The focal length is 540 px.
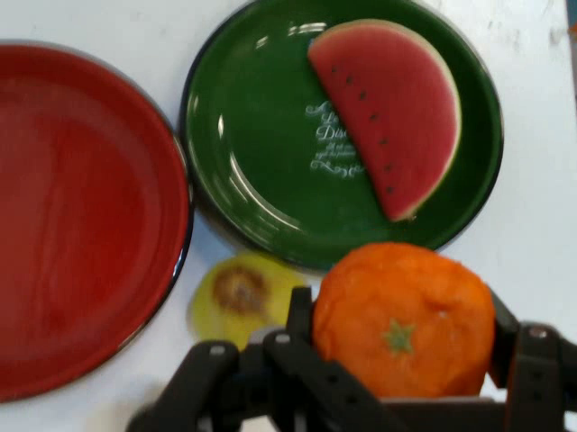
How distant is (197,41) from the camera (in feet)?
1.378

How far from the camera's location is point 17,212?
0.375m

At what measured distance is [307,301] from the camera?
0.169 m

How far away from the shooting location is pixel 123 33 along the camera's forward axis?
1.371 ft

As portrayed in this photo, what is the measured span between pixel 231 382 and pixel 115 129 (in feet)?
0.970

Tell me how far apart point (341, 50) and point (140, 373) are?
26.2 cm

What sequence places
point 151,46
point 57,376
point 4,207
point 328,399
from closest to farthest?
point 328,399 < point 57,376 < point 4,207 < point 151,46

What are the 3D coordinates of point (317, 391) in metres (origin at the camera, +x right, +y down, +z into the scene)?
(0.006, 0.034, 0.105)

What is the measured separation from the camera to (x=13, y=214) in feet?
1.227

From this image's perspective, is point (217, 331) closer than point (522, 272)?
Yes

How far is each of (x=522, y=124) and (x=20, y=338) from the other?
0.386 m

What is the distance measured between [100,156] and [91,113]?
0.099ft

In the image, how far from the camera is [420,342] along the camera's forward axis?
14.3cm

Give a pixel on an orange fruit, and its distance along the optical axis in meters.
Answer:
(403, 320), 0.146 meters

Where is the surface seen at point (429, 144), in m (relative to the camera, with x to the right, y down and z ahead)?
(0.093, -0.047, 0.364)

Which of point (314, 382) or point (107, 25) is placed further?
point (107, 25)

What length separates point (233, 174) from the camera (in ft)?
1.281

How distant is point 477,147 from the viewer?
387mm
